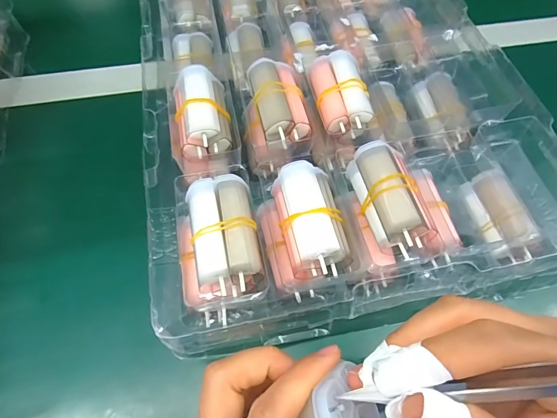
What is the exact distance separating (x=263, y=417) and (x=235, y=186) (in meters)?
0.122

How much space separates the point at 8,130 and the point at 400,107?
1.110ft

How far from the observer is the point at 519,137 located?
26.6 cm

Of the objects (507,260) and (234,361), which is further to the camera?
(507,260)

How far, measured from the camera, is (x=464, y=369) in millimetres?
122

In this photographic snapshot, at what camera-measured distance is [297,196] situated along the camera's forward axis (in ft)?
0.719

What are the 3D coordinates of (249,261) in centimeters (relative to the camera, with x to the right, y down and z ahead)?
(-1.6, 2.9, 19.6)

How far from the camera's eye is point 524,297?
0.816ft

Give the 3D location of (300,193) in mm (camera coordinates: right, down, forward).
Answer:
(13, -9, 219)

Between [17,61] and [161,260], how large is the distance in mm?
322

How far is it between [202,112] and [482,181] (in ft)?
0.702

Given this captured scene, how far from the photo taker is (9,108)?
0.334m

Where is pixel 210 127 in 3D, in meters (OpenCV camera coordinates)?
(-0.045, -0.055, 0.245)

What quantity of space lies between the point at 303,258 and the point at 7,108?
1.025 ft

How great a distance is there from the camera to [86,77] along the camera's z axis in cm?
38.1

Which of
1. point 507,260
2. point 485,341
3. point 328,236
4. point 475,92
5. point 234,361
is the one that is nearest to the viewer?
point 485,341

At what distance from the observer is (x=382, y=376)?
133 mm

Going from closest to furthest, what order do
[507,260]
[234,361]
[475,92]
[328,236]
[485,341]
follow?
[485,341] < [234,361] < [328,236] < [507,260] < [475,92]

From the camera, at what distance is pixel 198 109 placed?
247 mm

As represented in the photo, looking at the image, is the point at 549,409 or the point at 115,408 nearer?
the point at 549,409

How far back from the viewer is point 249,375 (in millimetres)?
167

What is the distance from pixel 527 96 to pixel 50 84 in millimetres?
428

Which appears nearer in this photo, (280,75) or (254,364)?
(254,364)
